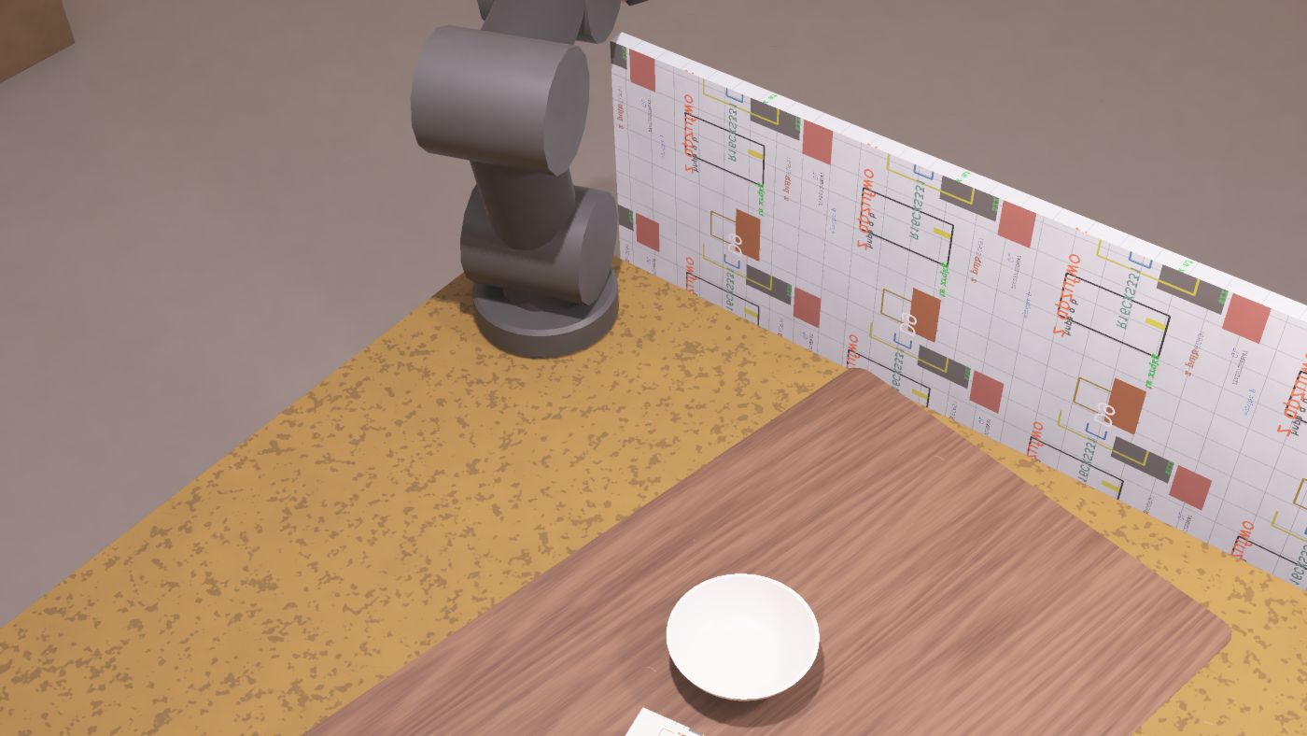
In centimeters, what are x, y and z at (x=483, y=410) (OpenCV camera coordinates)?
(-15.4, 3.8, 138.2)

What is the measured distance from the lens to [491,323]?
142.0 cm

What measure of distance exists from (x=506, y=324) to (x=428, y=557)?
25.2cm

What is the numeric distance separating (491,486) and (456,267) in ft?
4.950

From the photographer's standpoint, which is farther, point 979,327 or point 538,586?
point 979,327

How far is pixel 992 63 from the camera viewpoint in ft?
10.568

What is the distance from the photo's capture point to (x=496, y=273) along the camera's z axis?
139.0 cm

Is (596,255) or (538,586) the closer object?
(538,586)

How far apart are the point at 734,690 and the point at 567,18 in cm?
60.5

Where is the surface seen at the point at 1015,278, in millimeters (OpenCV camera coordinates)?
(335, -83, 1419)

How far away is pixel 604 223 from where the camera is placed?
140.3 centimetres

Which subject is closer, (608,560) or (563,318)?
(608,560)

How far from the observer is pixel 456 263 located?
2789 mm

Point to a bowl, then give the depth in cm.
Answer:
(742, 637), 119.1 cm

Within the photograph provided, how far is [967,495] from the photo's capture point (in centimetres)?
129.6

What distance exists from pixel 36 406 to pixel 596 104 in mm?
1246

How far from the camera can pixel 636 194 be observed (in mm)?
1697

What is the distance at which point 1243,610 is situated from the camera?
1204 mm
